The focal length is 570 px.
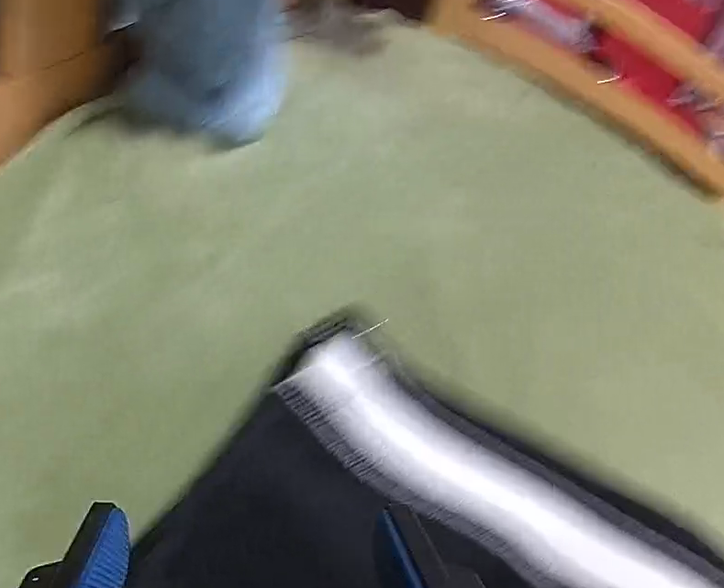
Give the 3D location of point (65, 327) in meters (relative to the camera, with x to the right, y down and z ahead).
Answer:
(-0.142, 0.014, 0.245)

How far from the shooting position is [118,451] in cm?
21.1

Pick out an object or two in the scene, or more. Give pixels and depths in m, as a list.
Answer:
- green cover [40, 305]: 0.247 m

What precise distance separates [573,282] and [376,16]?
2.147 feet

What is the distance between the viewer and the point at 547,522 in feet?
0.811

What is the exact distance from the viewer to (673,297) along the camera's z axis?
1.914 ft

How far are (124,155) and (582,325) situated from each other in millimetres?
376

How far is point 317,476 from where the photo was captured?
0.221m

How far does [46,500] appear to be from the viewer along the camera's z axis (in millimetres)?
181

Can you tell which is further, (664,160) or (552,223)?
(664,160)

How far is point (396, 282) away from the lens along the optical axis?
38.2 cm

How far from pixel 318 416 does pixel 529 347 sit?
0.662 feet

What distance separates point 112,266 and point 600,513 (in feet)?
0.970

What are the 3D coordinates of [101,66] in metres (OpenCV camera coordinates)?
(-0.195, -0.188, 0.386)

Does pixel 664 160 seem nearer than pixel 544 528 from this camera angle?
No

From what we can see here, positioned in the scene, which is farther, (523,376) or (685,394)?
(685,394)

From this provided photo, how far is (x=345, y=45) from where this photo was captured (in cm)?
76.8

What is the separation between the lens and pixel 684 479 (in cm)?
35.8
